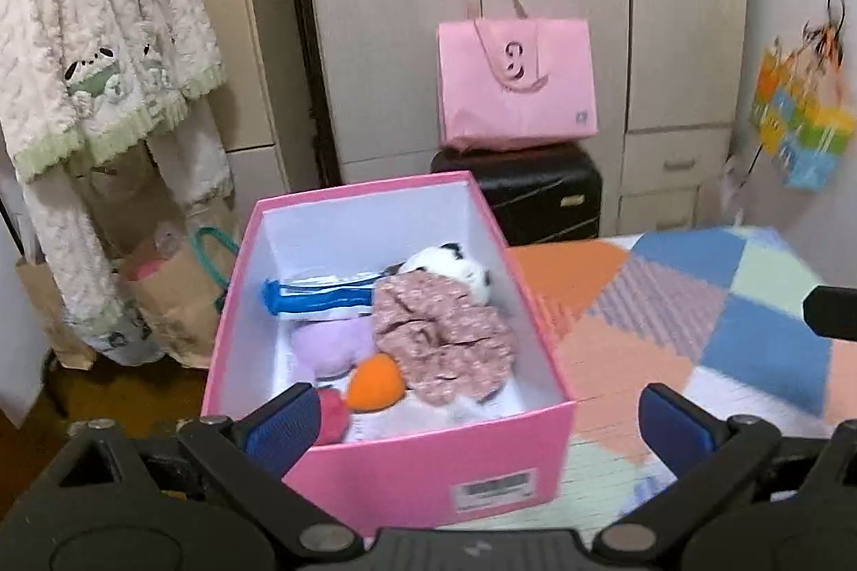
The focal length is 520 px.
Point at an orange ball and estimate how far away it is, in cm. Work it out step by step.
Pixel: (375, 384)
Opposite edges: (360, 364), (385, 409)
Span in pixels = √((385 − 360)² + (409 − 364)²) = 51 px
True span ≈ 3.8 cm
Distance = focal length × true span ÷ span in pixels = 520 × 3.8 ÷ 51 = 38.7 cm
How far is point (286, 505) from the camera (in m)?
0.066
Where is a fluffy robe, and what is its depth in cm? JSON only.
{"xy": [89, 49], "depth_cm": 61.3}
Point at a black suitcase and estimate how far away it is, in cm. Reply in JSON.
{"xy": [537, 187], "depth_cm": 99.5}
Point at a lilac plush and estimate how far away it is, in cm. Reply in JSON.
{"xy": [330, 349], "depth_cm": 39.4}
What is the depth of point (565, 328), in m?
0.455
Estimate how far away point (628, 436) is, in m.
0.356
